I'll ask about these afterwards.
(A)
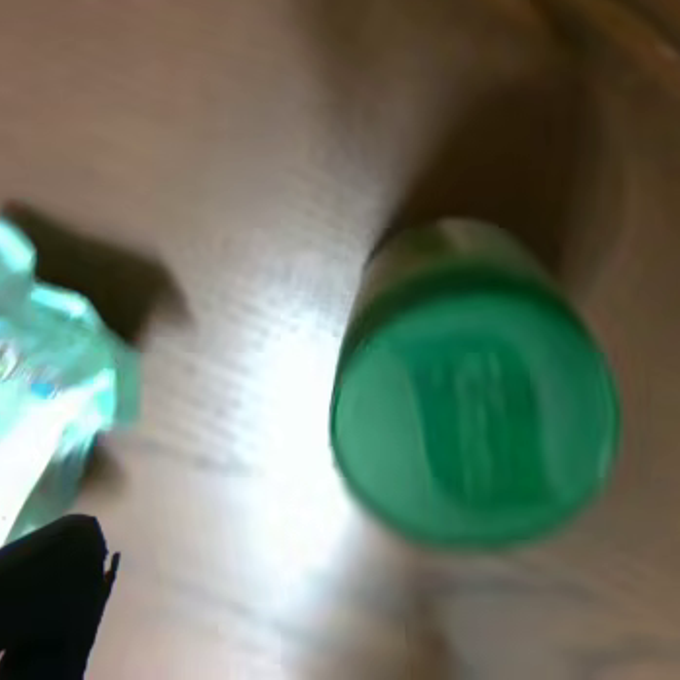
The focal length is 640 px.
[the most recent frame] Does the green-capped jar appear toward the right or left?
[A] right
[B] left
A
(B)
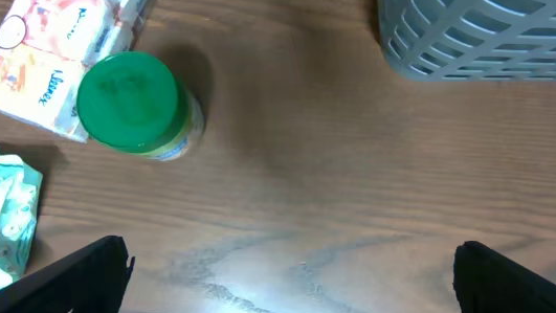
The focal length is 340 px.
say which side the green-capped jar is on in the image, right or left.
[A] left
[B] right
A
